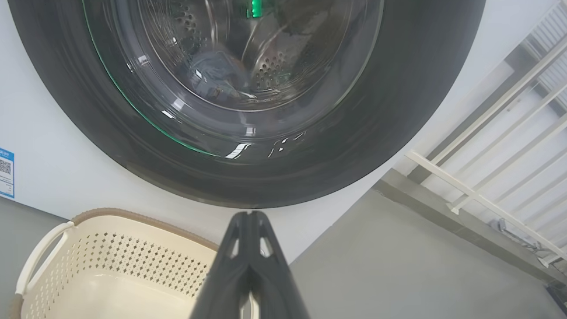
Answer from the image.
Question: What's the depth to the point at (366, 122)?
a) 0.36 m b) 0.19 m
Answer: a

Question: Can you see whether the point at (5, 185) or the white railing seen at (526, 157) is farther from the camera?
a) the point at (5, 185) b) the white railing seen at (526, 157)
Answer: b

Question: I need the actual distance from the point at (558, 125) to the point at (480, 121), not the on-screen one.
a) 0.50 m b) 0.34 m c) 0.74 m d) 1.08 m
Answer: b

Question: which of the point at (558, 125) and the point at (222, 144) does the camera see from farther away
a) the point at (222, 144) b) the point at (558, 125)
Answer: b

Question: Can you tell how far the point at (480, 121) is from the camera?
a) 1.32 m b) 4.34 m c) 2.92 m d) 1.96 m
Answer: a

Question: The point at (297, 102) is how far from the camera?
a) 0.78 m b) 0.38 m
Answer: b

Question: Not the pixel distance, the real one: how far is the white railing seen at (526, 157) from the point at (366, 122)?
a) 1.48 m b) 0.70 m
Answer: a

